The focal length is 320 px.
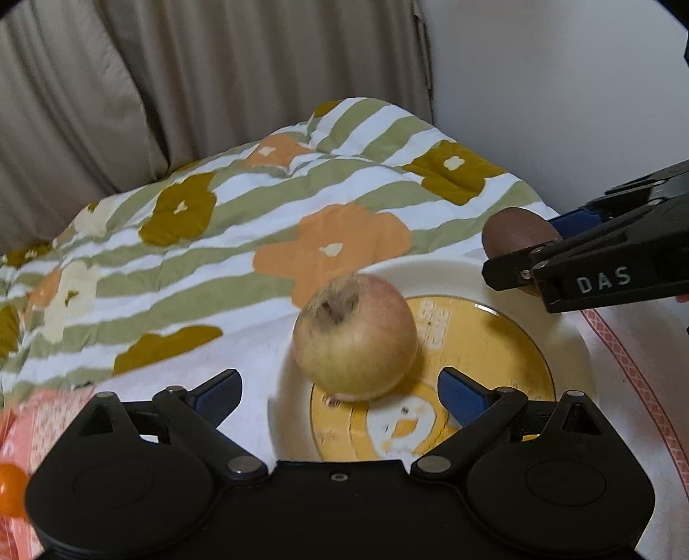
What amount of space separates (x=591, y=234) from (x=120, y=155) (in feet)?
3.983

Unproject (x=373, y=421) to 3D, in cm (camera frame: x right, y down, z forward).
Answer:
(2.1, 7.6, 19.0)

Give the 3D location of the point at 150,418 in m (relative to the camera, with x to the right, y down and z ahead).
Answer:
(-0.060, 0.038, 0.085)

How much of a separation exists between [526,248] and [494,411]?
0.094 m

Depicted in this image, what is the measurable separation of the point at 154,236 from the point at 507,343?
2.702 feet

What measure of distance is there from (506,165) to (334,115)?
22.61 inches

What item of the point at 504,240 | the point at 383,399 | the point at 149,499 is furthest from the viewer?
the point at 383,399

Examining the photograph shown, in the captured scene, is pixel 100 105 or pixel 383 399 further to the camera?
pixel 100 105

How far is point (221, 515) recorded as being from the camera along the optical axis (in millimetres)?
46

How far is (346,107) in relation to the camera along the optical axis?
2.816ft

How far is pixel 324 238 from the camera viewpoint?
1.978ft

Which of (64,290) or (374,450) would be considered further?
(64,290)

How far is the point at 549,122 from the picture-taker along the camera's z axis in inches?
24.30

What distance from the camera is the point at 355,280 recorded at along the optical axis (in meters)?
0.185

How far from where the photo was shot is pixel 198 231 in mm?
700

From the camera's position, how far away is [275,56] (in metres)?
0.888

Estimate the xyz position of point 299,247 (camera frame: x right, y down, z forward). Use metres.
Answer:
(-0.076, -0.098, 0.599)

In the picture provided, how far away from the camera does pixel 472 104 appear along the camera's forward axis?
2.924 feet

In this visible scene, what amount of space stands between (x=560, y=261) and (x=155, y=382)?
0.294m

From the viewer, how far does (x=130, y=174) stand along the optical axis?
35.46 inches

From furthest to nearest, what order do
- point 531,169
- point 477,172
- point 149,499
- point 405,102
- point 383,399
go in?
point 405,102 > point 531,169 > point 477,172 > point 383,399 > point 149,499

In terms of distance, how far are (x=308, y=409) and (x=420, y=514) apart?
0.517ft
